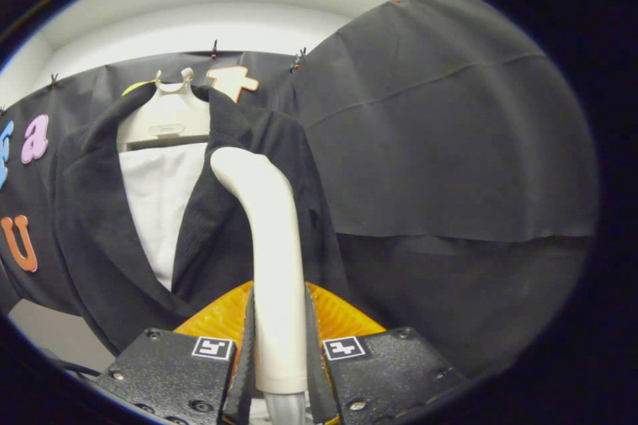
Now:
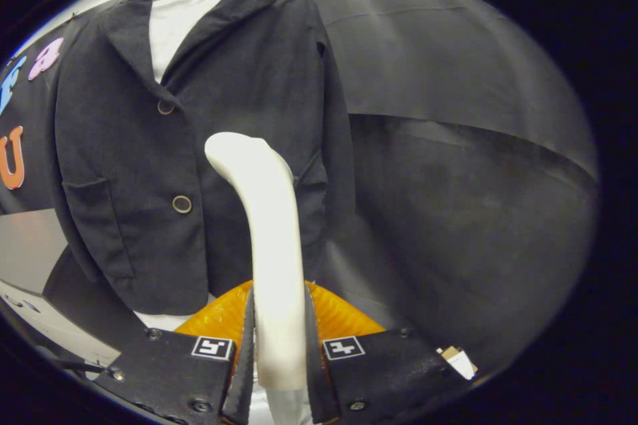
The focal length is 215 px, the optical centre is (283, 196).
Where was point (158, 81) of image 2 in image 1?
[161, 285]
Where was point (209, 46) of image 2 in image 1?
[198, 246]
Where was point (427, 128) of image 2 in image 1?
[425, 242]
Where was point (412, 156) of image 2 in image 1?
[412, 270]
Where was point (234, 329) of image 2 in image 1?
on the gripper
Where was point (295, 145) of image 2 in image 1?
hidden
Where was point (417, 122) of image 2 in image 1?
[415, 238]
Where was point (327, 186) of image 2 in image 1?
hidden
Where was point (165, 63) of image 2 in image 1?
[161, 265]
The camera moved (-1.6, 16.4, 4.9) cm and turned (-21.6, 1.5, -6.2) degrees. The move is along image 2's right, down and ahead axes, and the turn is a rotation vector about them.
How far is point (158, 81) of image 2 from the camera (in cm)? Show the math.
Same point in image 1: (161, 285)
Lens distortion: too large to triangulate
Depth ~ 16.8 cm
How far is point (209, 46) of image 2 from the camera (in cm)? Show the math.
Same point in image 1: (198, 246)
Lens distortion: too large to triangulate
Depth ~ 17.2 cm
